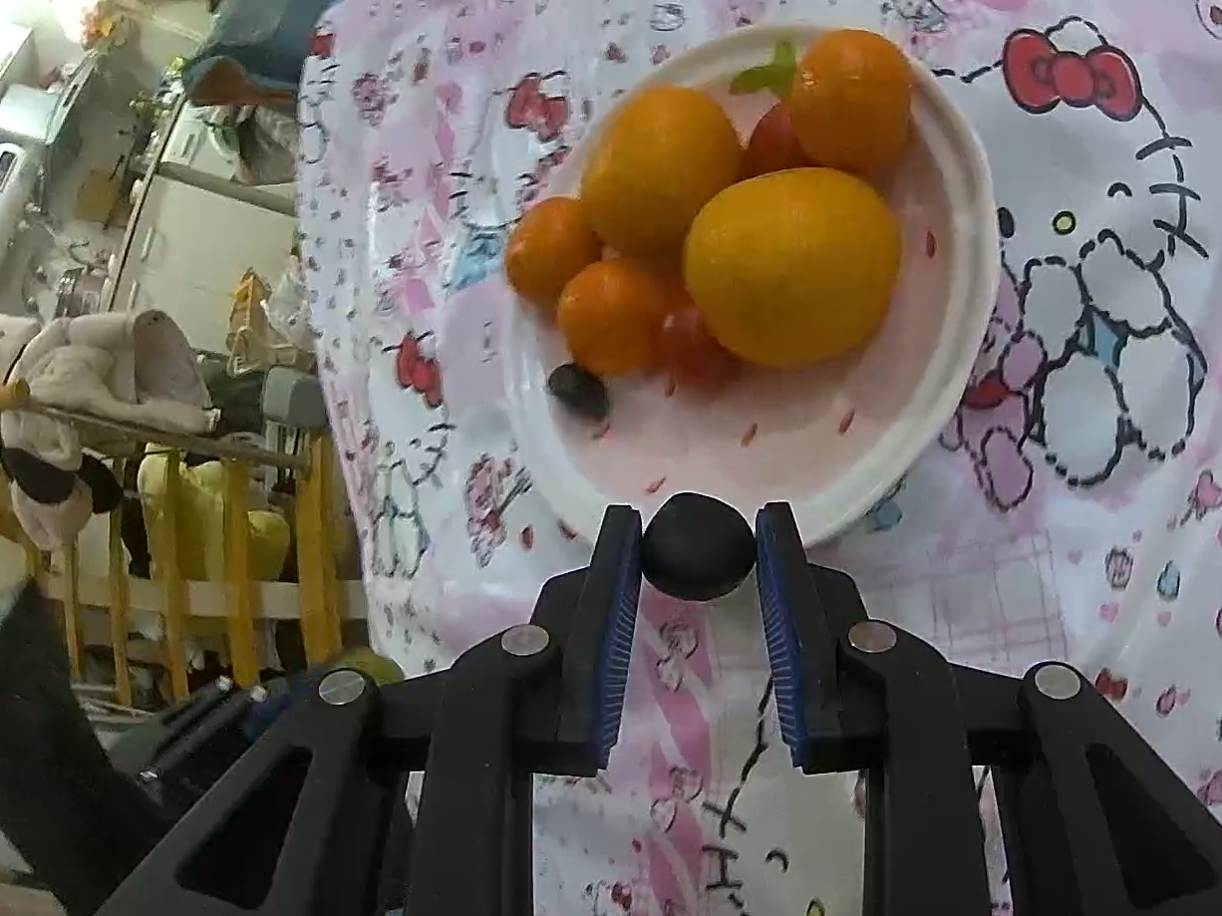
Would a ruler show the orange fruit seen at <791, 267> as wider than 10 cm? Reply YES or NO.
NO.
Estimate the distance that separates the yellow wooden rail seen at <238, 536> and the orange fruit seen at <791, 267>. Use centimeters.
173.1
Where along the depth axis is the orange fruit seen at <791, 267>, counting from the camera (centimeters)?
14.9
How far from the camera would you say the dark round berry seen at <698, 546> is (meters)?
0.115
